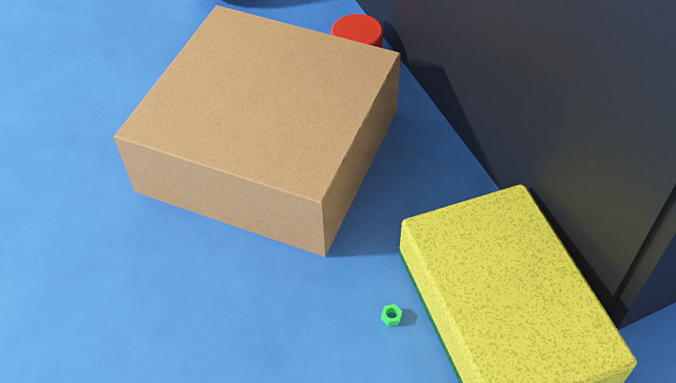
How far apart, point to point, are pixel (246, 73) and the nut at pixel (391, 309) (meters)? 0.160
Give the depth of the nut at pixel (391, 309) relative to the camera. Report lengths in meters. 0.393
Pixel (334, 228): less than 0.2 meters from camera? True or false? false
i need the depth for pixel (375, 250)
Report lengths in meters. 0.419
